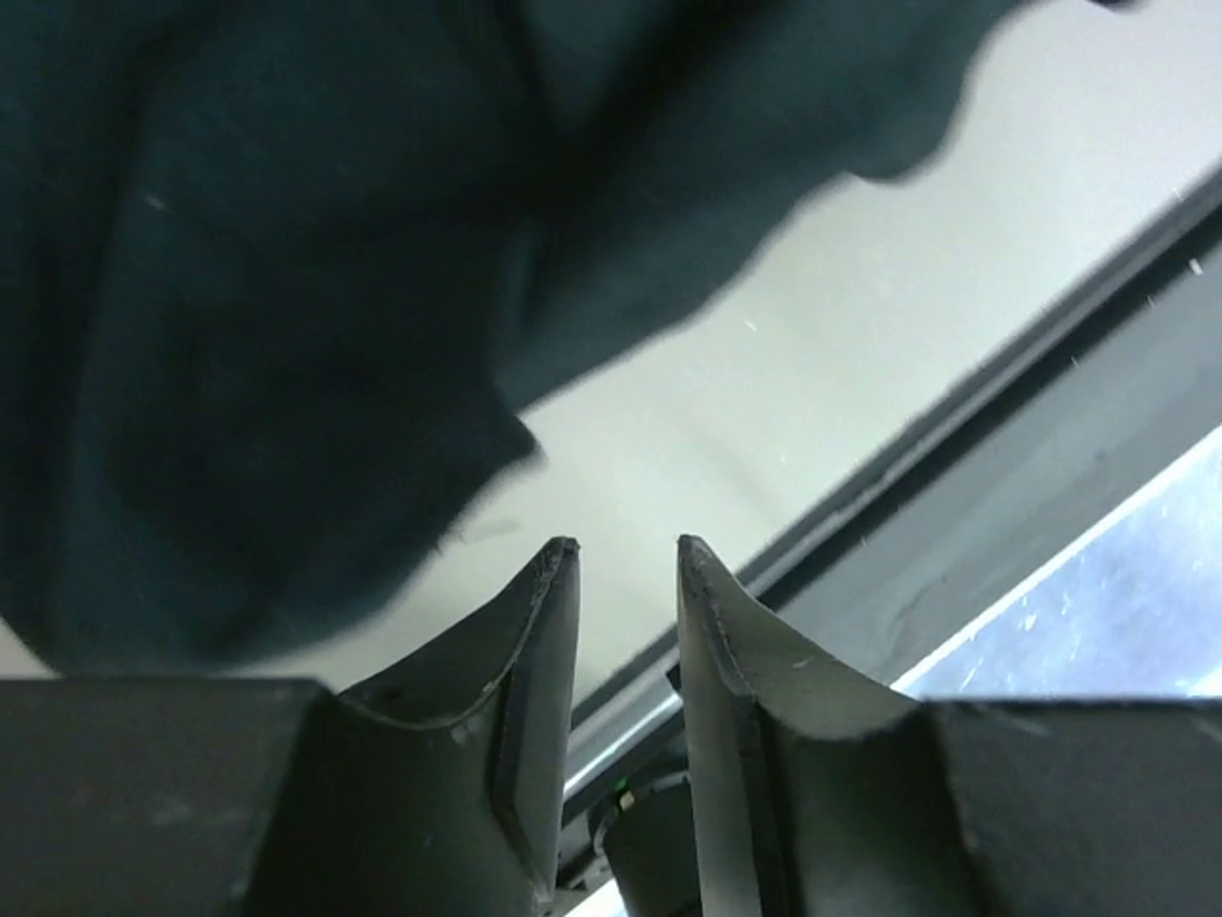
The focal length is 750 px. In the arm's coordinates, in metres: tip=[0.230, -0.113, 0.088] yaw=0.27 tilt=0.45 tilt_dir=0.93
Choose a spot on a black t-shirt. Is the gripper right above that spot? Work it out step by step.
Black t-shirt: pixel (230, 287)
Spot straight below the gripper: (537, 397)
Offset right in the picture ~ -0.067 m
Offset up in the picture ~ 0.039 m
Picture right, in the arm's axes = (cos(yaw), sin(yaw)) = (cos(0.27), sin(0.27)) = (0.964, 0.267)
Picture up, in the arm's axes = (-sin(yaw), cos(yaw)) = (-0.267, 0.964)
Move = offset right * picture right + offset up * picture up = -0.067 * (0.964, 0.267) + 0.039 * (-0.267, 0.964) = (-0.075, 0.020) m
Goal = tip + move = (0.230, -0.113) + (-0.075, 0.020) = (0.155, -0.093) m
Distance to move = sqrt((-0.075)**2 + 0.020**2) = 0.078 m
Lined up (within 0.02 m)? 0.078 >= 0.02, so no
